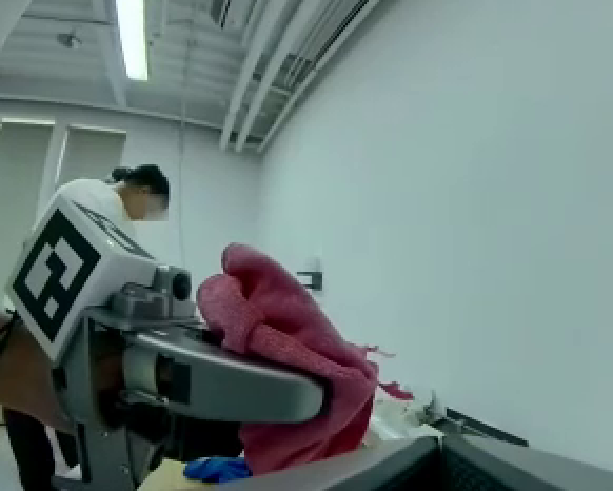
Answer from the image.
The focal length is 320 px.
Q1. Which of the cloth near (283, 336) and the point at (559, 102) is the camera farther from?
A1. point at (559, 102)

Q2. Which of the point at (578, 146) and the point at (312, 26) is the camera farther from?
A2. point at (312, 26)

Q3. Which of the point at (498, 116) and the point at (274, 300) is the camera farther from?
A3. point at (498, 116)

Q4. Which of the point at (165, 112) and the point at (529, 226) is the camera farther from?
A4. point at (165, 112)

Q5. How far do you reckon the point at (312, 26) is from the cloth near (283, 336), in millimeters?
A5. 2390

Q6. How far apart, point to point, are the point at (498, 116) and the point at (559, 102), in millimeters?
A6. 193

Q7. Using depth, how far is the point at (274, 300) from the point at (529, 226), in millimeters?
A7. 699

